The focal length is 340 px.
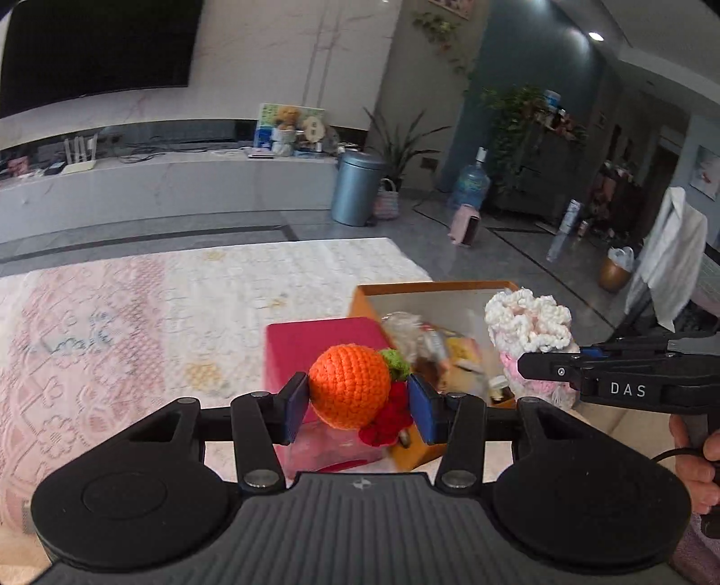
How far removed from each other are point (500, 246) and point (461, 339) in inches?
80.30

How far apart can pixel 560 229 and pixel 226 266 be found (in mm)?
3602

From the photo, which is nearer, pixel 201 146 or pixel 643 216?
pixel 201 146

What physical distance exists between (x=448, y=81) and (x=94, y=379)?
8.547 feet

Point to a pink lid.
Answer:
(315, 344)

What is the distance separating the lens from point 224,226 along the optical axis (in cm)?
161.2

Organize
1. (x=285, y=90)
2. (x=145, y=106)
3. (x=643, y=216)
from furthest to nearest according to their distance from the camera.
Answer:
(x=643, y=216), (x=285, y=90), (x=145, y=106)

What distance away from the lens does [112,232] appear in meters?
1.339

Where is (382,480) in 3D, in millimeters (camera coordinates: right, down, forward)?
(4, 36, 61)

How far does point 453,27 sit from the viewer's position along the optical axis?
1750mm

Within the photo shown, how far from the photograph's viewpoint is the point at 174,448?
6.4 cm

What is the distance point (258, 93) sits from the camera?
1.586m

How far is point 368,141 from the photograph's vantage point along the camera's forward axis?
2.101 metres

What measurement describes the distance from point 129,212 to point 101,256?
1.133 ft

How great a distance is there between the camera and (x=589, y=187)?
11.698 ft

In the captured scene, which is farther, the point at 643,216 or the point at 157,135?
the point at 643,216

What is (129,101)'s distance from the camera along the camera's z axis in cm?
123.2

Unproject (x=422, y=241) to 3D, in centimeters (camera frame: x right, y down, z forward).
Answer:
(36.4, -35.3, 196.9)
